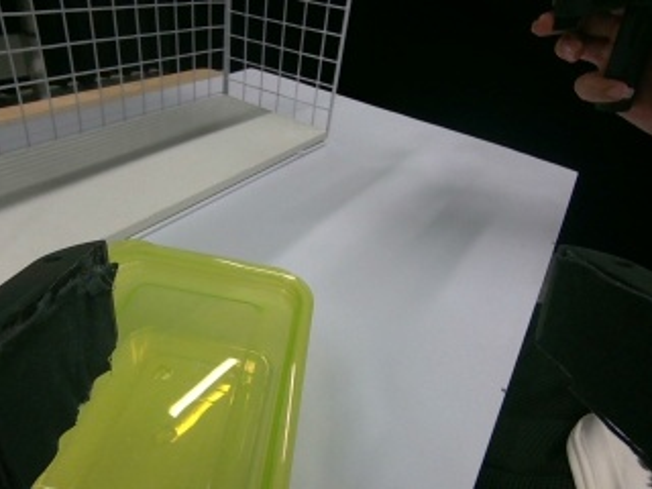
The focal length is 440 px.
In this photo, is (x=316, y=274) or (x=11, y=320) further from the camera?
(x=316, y=274)

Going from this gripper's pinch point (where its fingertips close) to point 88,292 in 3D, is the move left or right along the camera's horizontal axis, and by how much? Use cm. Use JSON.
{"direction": "left", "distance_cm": 4.2}

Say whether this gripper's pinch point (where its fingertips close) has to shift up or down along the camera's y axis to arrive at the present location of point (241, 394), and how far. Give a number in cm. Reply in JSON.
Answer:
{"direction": "down", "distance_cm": 6.8}

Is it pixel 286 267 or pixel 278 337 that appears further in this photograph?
pixel 286 267

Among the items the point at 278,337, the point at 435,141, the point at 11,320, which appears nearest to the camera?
the point at 11,320

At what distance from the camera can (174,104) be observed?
50.5cm

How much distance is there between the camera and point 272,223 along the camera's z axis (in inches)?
14.15

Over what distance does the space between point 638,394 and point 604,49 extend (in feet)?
1.126

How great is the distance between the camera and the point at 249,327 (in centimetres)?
24.3

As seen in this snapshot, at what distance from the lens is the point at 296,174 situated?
0.438 m

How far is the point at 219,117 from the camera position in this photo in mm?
489

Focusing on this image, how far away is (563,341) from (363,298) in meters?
0.217

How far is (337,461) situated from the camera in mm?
204

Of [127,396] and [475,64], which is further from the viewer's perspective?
[475,64]

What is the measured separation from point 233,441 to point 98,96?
1.477ft

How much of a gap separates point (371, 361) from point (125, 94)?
44.2 cm

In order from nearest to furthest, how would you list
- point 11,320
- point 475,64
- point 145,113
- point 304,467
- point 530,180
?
point 11,320
point 304,467
point 145,113
point 530,180
point 475,64

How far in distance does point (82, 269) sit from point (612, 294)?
0.090m

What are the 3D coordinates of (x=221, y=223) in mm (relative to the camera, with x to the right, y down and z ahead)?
(-84, -17, 347)

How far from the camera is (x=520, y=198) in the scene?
1.560ft

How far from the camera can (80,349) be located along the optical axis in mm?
75

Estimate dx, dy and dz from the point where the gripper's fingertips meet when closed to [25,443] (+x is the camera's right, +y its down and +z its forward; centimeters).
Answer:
(-4.3, 2.1, -5.4)

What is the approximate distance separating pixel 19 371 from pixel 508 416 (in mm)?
257

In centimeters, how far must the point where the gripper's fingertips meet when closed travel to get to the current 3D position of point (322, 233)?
24.6

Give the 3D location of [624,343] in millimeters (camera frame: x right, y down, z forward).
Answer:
(48, 16, 75)

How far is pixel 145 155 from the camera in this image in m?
0.384

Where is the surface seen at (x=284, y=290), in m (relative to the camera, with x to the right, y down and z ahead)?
(-0.023, 0.024, 0.234)
